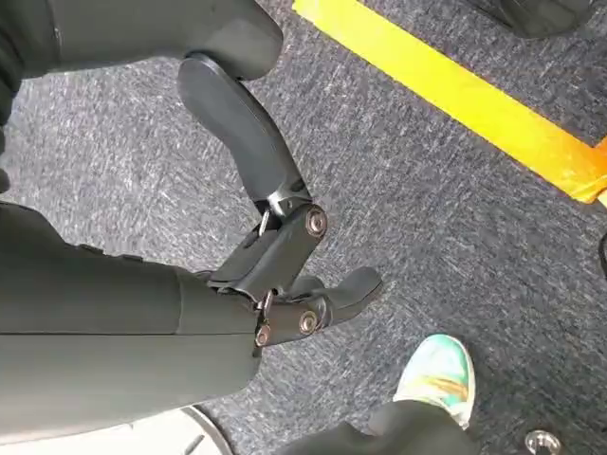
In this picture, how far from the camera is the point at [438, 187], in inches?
roughly 23.8in
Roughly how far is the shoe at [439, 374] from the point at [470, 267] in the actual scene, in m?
roughly 0.164m
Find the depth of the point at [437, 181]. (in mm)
roughly 604mm
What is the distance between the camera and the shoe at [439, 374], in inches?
roughly 23.5in
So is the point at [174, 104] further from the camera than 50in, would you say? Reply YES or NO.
NO
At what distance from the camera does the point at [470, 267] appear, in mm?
roughly 613mm
